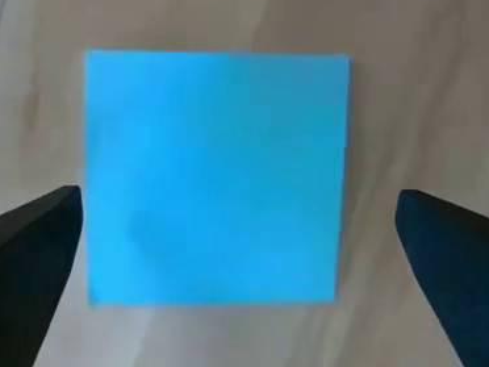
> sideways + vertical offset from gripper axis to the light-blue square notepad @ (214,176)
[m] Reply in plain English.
Move 0.009 m to the left and 0.000 m up to align with the light-blue square notepad @ (214,176).
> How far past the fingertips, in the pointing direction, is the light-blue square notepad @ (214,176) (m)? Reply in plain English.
About 0.019 m.
